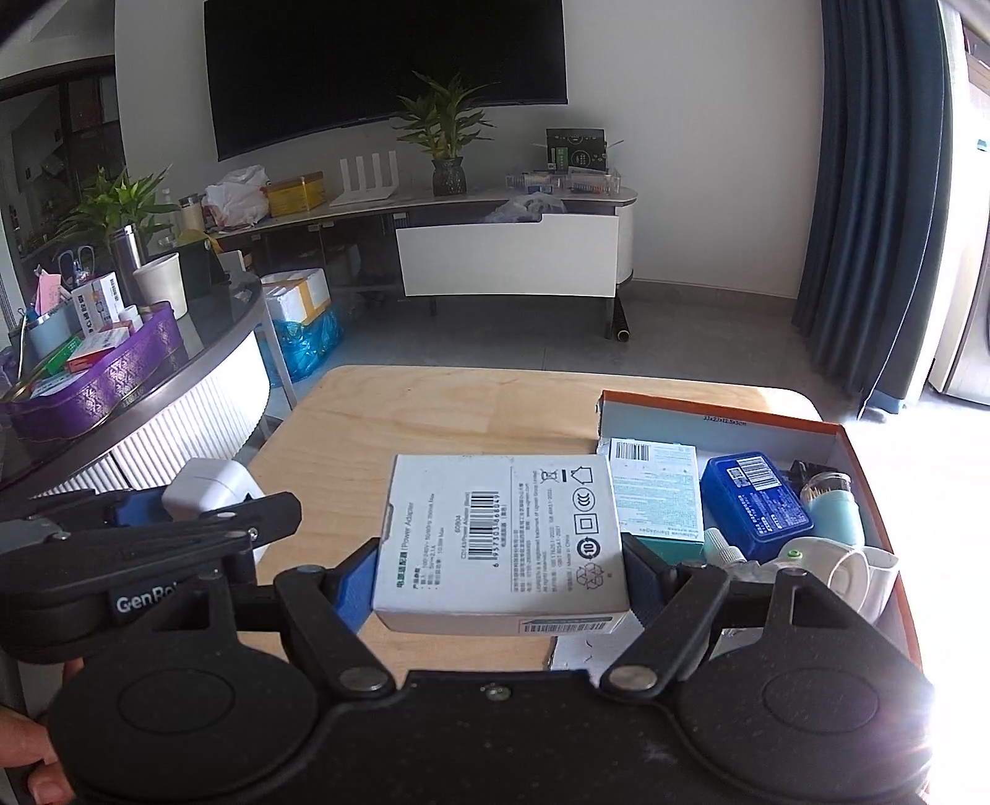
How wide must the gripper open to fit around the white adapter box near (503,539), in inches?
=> 2.5
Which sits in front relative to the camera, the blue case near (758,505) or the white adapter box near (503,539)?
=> white adapter box
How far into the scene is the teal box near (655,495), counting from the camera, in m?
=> 0.304
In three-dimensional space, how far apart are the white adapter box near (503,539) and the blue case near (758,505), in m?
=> 0.246
